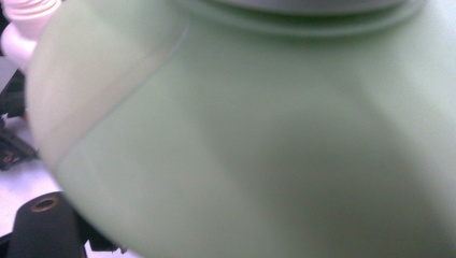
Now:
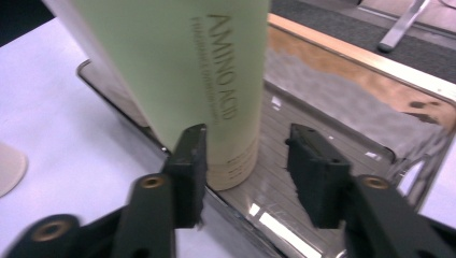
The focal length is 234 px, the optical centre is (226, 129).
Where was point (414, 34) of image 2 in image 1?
out of view
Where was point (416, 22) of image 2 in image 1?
out of view
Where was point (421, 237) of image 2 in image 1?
on the gripper
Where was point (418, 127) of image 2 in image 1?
out of view
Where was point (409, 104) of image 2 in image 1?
out of view
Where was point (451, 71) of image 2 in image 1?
out of view
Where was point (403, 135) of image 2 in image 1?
out of view
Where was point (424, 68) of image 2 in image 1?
out of view
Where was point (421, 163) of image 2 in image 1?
out of view
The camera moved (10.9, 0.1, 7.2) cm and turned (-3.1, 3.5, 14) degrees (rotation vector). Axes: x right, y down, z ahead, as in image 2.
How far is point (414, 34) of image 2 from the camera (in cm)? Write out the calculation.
Match in image 1: out of view, so can't triangulate
Depth by eye ≈ 121.5 cm
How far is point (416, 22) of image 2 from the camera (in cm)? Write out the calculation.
Match in image 1: out of view, so can't triangulate
Depth by eye ≈ 126.4 cm
